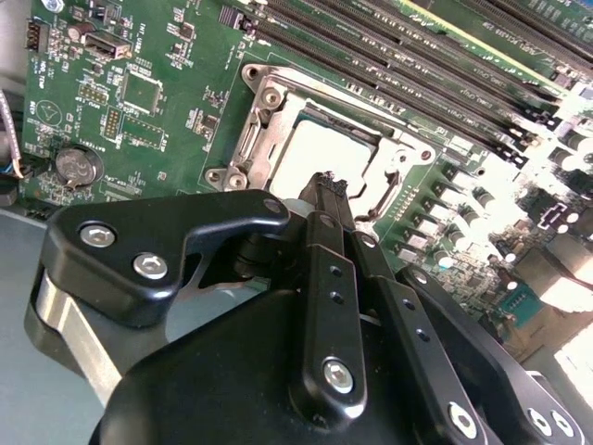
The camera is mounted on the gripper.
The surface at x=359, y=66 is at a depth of 0.167 m.
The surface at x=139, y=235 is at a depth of 0.079 m.
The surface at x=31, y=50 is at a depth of 0.163 m.
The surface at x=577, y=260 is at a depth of 0.197 m.
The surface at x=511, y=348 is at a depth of 0.230 m.
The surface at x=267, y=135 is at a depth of 0.180 m.
